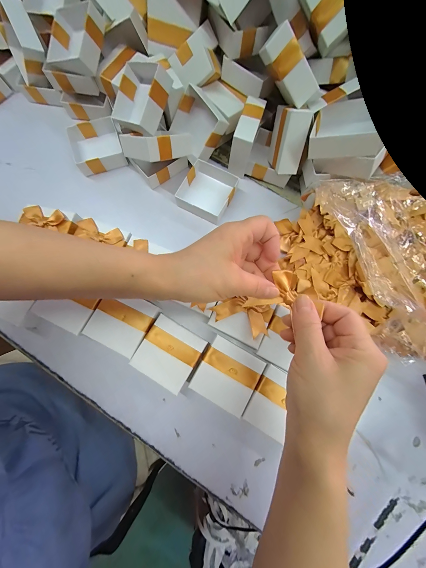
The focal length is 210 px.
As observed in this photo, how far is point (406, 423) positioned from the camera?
26.1 centimetres

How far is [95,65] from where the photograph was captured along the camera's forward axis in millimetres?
301

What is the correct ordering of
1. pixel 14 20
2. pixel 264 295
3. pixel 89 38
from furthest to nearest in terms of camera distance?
pixel 14 20, pixel 89 38, pixel 264 295

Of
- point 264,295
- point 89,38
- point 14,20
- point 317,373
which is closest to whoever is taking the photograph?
point 317,373

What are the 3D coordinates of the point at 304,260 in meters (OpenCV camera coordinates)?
(0.127, -0.032, 0.286)

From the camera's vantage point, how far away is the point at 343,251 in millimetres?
276

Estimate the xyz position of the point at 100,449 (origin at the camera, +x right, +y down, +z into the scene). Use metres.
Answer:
(-0.151, 0.221, 0.276)

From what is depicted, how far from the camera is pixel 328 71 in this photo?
275 mm

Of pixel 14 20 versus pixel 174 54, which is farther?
pixel 14 20

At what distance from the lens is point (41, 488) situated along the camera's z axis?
18.5cm

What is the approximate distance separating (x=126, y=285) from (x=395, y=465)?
14.76 inches

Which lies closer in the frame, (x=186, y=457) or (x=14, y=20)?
(x=186, y=457)

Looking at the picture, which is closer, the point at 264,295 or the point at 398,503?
the point at 264,295

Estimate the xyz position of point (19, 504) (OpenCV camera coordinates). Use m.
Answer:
(-0.161, 0.184, 0.172)

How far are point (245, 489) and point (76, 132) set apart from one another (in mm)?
554

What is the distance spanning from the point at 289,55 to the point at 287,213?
0.562 ft

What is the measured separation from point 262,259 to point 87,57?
1.246 feet

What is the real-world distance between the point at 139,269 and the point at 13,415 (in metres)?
0.247

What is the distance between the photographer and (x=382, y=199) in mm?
258

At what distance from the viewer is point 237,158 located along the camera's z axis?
0.298 meters

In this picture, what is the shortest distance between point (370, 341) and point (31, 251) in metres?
0.256

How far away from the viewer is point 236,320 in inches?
10.16

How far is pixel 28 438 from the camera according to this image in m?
0.219
